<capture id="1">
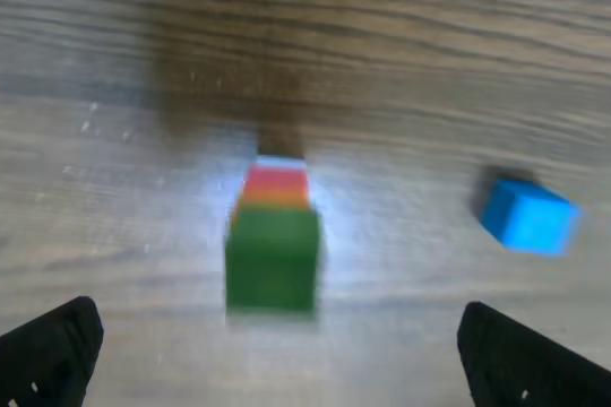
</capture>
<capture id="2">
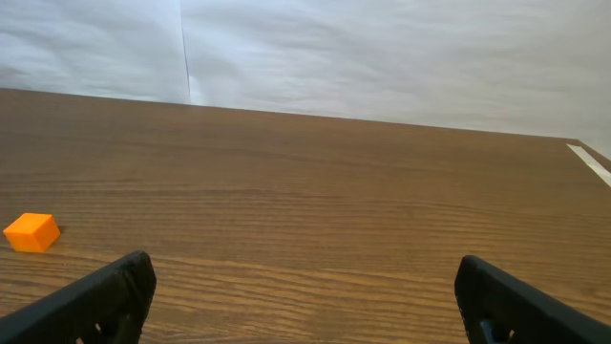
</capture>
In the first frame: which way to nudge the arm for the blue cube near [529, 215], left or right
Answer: Right, I think.
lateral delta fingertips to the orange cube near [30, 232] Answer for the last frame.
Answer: 0.255 m to the left, approximately.
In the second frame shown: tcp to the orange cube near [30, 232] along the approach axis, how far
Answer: 0.149 m forward.
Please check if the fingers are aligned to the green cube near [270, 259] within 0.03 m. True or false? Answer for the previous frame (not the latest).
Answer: True
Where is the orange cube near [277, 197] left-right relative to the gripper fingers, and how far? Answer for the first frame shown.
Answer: That's 0.001 m to the left.
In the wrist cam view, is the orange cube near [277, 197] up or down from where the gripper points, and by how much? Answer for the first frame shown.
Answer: Looks like 0.015 m up.
